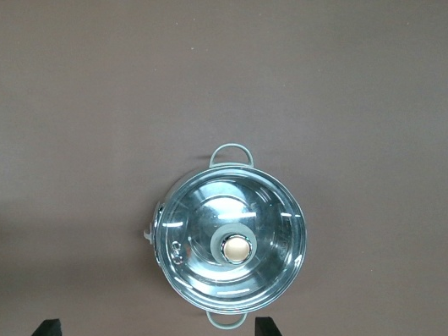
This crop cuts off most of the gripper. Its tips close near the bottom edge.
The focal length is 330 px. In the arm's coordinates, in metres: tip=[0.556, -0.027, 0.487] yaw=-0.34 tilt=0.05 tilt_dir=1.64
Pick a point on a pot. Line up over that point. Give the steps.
Pot: pixel (229, 247)
Going straight down, the gripper lands at: (176, 221)
Error right in the picture ~ 0.080 m
Error up in the picture ~ -0.028 m
Picture right, in the arm's axes = (cos(yaw), sin(yaw)) = (cos(-0.34), sin(-0.34)) = (0.943, -0.333)
Picture up, in the arm's axes = (-sin(yaw), cos(yaw)) = (0.333, 0.943)
Move = error right * picture right + error up * picture up = 0.080 * (0.943, -0.333) + (-0.028) * (0.333, 0.943) = (0.066, -0.053) m
New position = tip + move = (0.556, -0.027) + (0.066, -0.053) = (0.622, -0.080) m
Distance to move = sqrt(0.066**2 + (-0.053)**2) = 0.085 m
Lined up already (within 0.02 m)? 0.085 >= 0.02, so no
